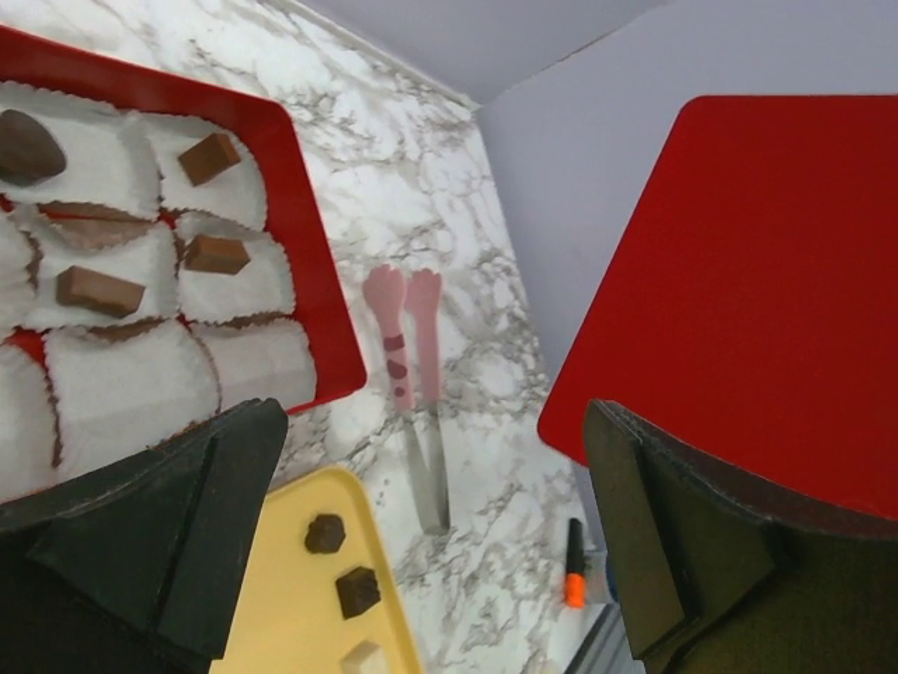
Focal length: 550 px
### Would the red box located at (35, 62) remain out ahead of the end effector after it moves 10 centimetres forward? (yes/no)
yes

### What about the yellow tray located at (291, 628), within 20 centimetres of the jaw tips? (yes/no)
no

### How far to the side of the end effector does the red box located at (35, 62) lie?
left by 19.0 centimetres

